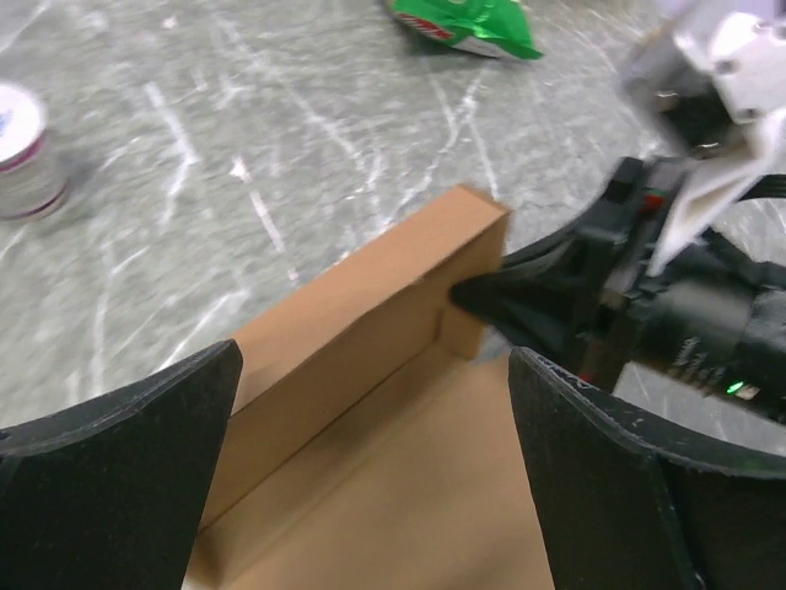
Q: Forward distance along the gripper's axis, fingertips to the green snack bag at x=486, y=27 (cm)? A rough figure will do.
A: The green snack bag at x=486, y=27 is 41 cm ahead.
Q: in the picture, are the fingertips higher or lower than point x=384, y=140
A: The fingertips are lower in the picture.
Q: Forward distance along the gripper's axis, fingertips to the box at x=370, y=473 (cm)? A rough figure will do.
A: The box at x=370, y=473 is 2 cm ahead.
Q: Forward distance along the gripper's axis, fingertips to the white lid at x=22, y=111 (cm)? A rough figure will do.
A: The white lid at x=22, y=111 is 19 cm ahead.
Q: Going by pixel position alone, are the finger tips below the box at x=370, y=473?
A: No.
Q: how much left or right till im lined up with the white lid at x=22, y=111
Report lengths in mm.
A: About 222 mm to the left, I think.
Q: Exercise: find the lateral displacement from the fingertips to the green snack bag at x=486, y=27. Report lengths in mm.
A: Roughly 92 mm to the right for the green snack bag at x=486, y=27.
